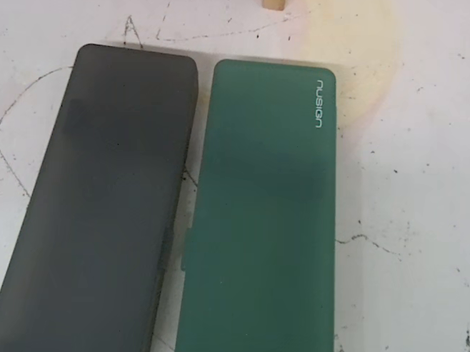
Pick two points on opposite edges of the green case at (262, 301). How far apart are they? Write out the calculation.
Real size ≈ 6.7 cm
Opposite edges: (183, 293), (334, 310)
Size in the image = √((334 − 183)² + (310 − 293)²) = 152 px
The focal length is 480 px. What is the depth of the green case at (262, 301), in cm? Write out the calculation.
Depth = focal length × real size / size in the image = 480 × 6.7 / 152 = 21.2 cm
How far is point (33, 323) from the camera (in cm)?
20.9
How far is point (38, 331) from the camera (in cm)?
20.7
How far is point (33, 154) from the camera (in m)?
0.27
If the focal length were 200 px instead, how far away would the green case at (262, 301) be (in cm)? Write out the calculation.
Depth = focal length × real size / size in the image = 200 × 6.7 / 152 = 8.8 cm
